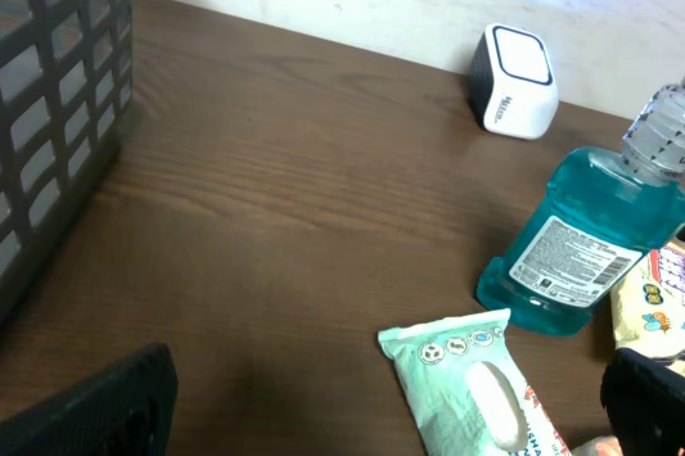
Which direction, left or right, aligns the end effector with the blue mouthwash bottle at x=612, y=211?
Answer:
right
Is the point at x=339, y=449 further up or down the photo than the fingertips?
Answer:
down
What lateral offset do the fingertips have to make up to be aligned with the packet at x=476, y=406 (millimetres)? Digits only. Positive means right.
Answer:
38
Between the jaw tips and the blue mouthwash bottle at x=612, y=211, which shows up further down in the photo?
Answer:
the jaw tips
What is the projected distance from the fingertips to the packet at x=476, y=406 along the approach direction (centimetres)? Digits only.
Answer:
7.5
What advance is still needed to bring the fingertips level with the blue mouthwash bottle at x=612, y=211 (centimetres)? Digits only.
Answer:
13.2
